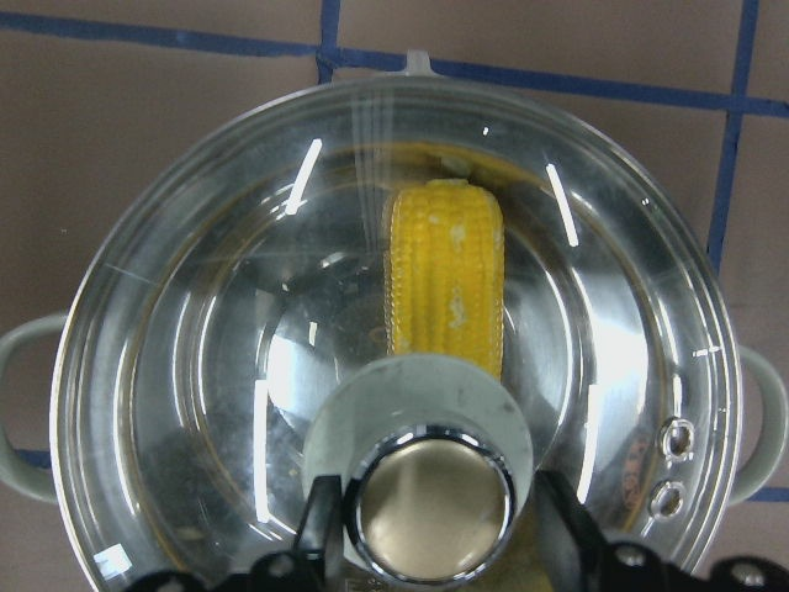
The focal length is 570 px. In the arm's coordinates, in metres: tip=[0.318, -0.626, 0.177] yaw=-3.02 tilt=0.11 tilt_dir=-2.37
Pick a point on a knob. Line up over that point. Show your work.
Knob: pixel (428, 519)
Spot straight below the gripper: (439, 502)
Offset right in the image: about -0.005 m
Offset up in the image: about 0.000 m
Image right, in the arm's axes = (cos(yaw), sin(yaw)) = (cos(-3.02), sin(-3.02)) = (-0.993, -0.121)
Image up, in the arm's axes = (-sin(yaw), cos(yaw)) = (0.121, -0.993)
Move = offset right * image right + offset up * image up = -0.005 * (-0.993, -0.121) + 0.000 * (0.121, -0.993) = (0.005, 0.001) m
New position = tip + move = (0.318, -0.626) + (0.005, 0.001) = (0.323, -0.625) m
Distance to move = sqrt(0.005^2 + 0.001^2) = 0.005 m
Lined up before moving (within 0.02 m)? 0.005 < 0.02, so yes
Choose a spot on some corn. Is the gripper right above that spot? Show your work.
Corn: pixel (448, 283)
Spot straight below the gripper: (439, 502)
Offset right in the image: about 0.017 m
Offset up in the image: about 0.059 m
Image right, in the arm's axes = (cos(yaw), sin(yaw)) = (cos(-3.02), sin(-3.02)) = (-0.993, -0.121)
Image up, in the arm's axes = (-sin(yaw), cos(yaw)) = (0.121, -0.993)
Move = offset right * image right + offset up * image up = 0.017 * (-0.993, -0.121) + 0.059 * (0.121, -0.993) = (-0.010, -0.061) m
New position = tip + move = (0.318, -0.626) + (-0.010, -0.061) = (0.308, -0.687) m
Distance to move = sqrt((-0.010)^2 + (-0.061)^2) = 0.062 m
Lined up (within 0.02 m)? 0.062 >= 0.02, so no
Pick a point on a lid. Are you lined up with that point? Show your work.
Lid: pixel (185, 370)
Spot straight below the gripper: (439, 502)
Offset right in the image: about -0.091 m
Offset up in the image: about 0.026 m
Image right, in the arm's axes = (cos(yaw), sin(yaw)) = (cos(-3.02), sin(-3.02)) = (-0.993, -0.121)
Image up, in the arm's axes = (-sin(yaw), cos(yaw)) = (0.121, -0.993)
Move = offset right * image right + offset up * image up = -0.091 * (-0.993, -0.121) + 0.026 * (0.121, -0.993) = (0.094, -0.015) m
New position = tip + move = (0.318, -0.626) + (0.094, -0.015) = (0.412, -0.641) m
Distance to move = sqrt(0.094^2 + (-0.015)^2) = 0.095 m
Lined up (within 0.02 m)? 0.095 >= 0.02, so no
